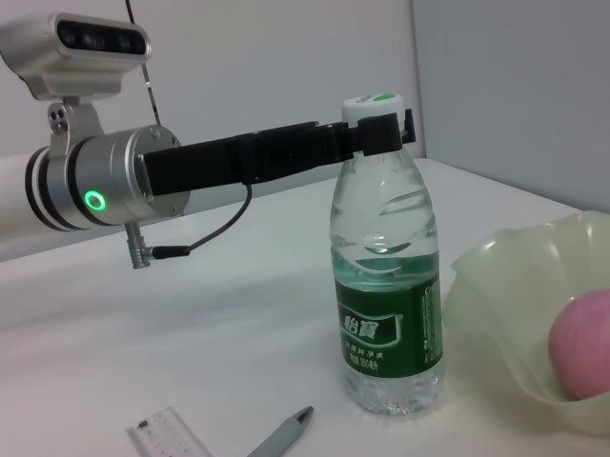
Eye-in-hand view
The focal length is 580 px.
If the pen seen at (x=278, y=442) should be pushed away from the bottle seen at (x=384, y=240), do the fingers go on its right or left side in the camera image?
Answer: right
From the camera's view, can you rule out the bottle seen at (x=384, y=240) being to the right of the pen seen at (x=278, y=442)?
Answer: no
